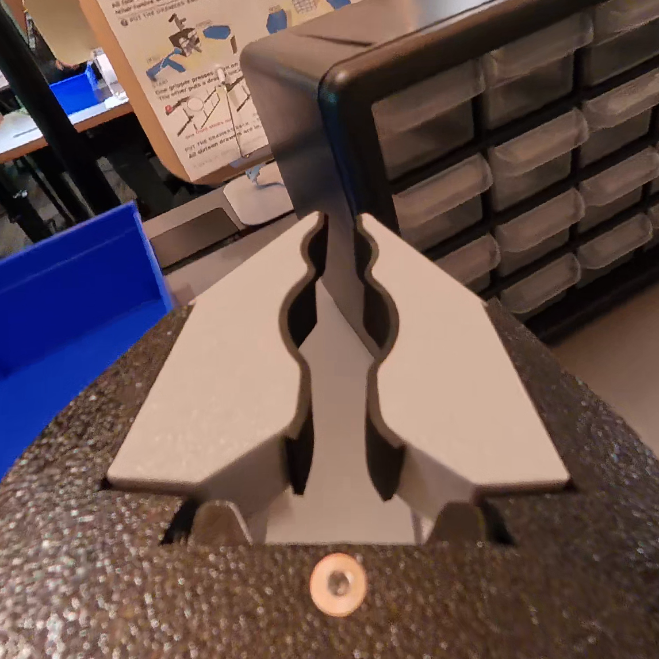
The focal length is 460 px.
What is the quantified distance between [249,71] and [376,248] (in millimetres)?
210

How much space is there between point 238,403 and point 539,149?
20.7 cm

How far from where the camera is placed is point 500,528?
0.06 m

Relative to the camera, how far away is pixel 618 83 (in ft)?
0.72

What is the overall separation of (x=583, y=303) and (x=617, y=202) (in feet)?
0.23

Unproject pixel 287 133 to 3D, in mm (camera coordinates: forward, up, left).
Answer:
(243, 110, 24)

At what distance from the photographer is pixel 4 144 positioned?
145.4 centimetres

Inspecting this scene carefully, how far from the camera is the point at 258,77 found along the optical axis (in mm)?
245

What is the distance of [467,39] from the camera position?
0.17 meters

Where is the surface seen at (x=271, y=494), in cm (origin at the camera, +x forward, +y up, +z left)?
(7.6, -2.5, 0.9)

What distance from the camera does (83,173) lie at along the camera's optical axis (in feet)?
2.57

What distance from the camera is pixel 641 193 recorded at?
281 millimetres

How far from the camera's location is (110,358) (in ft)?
1.45

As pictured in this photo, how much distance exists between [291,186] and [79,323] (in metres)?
0.30

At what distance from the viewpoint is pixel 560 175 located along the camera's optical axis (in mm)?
243

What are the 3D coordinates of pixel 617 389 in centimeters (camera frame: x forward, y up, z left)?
(27.8, -3.3, -17.1)
